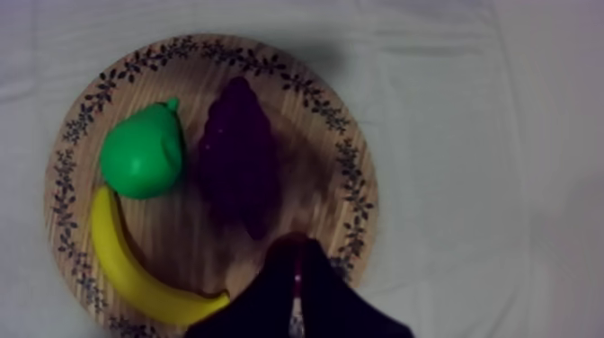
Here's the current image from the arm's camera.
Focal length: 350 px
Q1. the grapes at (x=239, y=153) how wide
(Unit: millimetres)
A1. 64 millimeters.

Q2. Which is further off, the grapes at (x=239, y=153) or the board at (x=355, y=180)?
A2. The board.

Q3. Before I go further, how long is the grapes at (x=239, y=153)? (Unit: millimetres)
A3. 114 millimeters.

